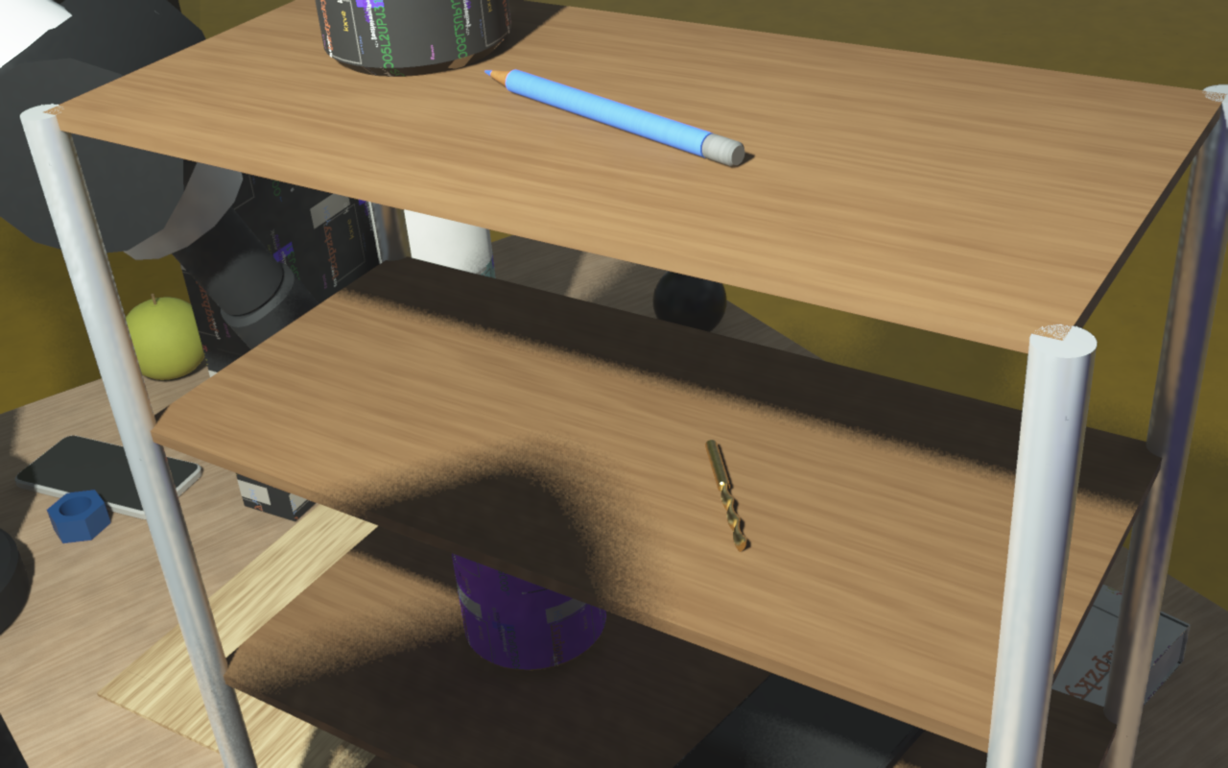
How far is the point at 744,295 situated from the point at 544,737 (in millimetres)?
2244

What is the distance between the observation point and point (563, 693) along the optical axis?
27.69 inches

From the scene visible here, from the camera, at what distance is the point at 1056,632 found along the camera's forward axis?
42.2 cm

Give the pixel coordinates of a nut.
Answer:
[79,516]

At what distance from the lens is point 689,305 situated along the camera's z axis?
1250 millimetres

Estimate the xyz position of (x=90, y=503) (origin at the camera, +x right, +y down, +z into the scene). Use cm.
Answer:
(-41.0, 9.4, 111.7)

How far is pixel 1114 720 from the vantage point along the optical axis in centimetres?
66.1

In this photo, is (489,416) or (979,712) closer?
(979,712)

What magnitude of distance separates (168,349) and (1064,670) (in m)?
0.797

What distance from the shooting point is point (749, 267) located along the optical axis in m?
0.420

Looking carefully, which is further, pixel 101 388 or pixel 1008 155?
pixel 101 388

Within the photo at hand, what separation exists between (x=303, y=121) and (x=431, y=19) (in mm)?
65

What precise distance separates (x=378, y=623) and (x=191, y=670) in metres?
0.274

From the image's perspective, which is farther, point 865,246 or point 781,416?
point 781,416

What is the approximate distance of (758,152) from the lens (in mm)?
489

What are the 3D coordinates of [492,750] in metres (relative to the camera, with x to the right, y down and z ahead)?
(-0.058, 0.173, 0.675)

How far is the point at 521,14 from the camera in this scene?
2.072ft

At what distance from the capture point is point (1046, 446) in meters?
0.383
